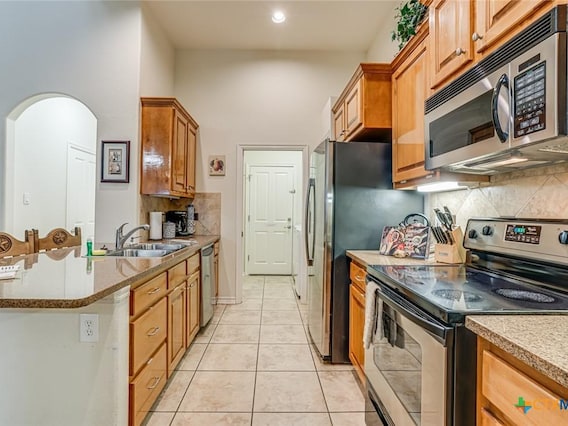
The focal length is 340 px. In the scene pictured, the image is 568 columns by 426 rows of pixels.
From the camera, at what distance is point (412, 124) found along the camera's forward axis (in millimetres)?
2149

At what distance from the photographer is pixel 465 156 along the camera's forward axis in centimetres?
149

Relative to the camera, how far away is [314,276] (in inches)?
118

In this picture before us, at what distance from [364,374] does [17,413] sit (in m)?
1.76

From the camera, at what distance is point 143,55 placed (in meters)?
3.31

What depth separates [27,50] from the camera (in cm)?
325

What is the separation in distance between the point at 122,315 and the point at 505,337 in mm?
1454

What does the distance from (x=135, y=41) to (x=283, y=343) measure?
10.4 ft

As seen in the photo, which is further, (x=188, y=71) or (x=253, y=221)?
(x=253, y=221)

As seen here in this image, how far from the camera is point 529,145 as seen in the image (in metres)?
1.14

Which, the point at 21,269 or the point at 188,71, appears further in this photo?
the point at 188,71

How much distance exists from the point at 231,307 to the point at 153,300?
2353mm

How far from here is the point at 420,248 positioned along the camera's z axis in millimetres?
2251

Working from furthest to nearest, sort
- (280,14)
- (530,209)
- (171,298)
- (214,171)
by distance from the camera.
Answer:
(214,171) → (280,14) → (171,298) → (530,209)

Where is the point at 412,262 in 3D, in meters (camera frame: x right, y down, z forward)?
(0.79, 0.30, 2.09)

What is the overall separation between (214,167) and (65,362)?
313 cm

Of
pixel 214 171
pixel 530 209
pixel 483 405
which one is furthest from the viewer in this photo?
pixel 214 171

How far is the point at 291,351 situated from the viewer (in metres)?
2.90

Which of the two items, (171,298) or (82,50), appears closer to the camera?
(171,298)

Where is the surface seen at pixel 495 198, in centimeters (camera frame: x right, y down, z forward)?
(112, -8, 182)

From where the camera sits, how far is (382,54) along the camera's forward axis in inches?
146

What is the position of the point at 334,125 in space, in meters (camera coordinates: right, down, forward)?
(0.53, -0.93, 3.61)

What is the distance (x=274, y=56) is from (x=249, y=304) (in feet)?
10.5
